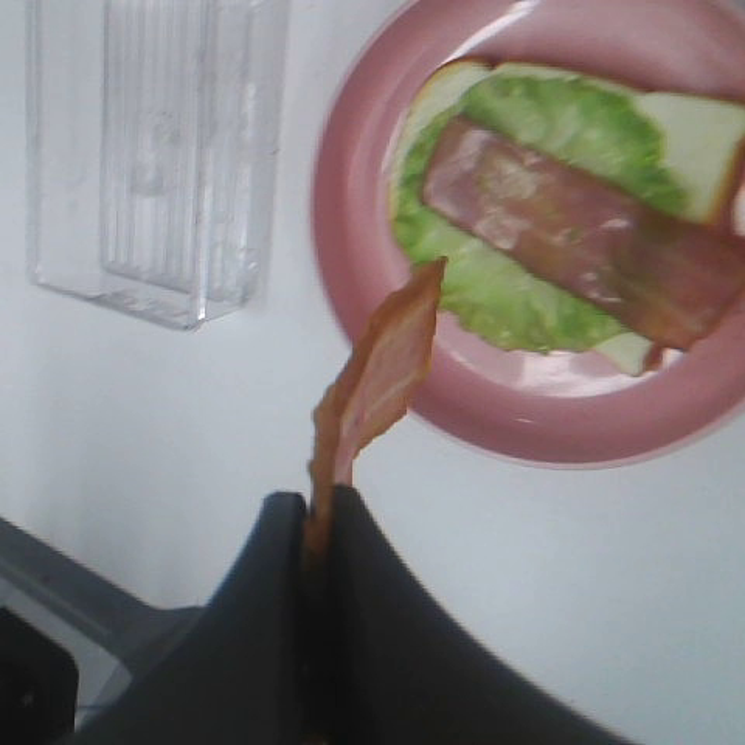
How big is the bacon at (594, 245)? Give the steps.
Physical size: about 12.5 cm
Endpoints: (428, 174), (731, 304)
Size in pixels = sqrt((731 - 428)^2 + (304 - 174)^2) = 330 px
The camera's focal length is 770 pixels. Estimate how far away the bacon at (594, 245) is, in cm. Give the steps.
Distance from the camera = focal length * physical size / size in pixels = 770 * 12.5 / 330 = 29.2 cm
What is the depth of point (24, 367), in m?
0.56
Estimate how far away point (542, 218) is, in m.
0.30
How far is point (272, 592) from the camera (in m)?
0.09
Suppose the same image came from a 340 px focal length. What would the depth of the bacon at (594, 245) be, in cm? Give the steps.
Distance from the camera = focal length * physical size / size in pixels = 340 * 12.5 / 330 = 12.9 cm
